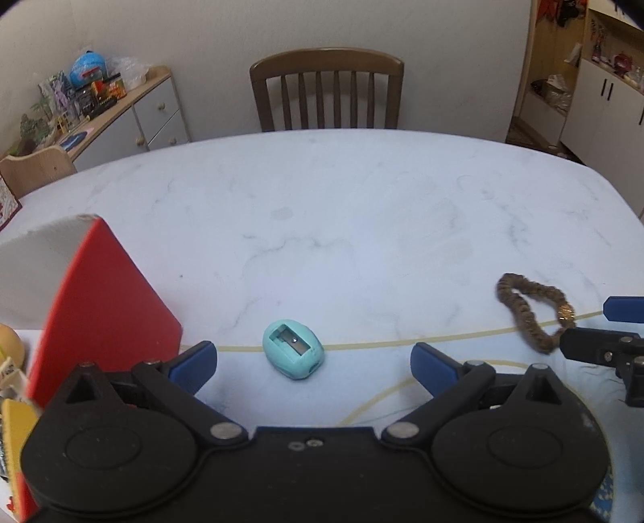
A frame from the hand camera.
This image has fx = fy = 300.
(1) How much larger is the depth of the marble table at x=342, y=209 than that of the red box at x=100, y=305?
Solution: 156 millimetres.
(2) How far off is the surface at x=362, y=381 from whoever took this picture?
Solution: 173 millimetres.
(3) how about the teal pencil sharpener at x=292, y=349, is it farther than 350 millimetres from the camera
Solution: Nope.
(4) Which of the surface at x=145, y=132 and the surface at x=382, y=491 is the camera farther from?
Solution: The surface at x=145, y=132.
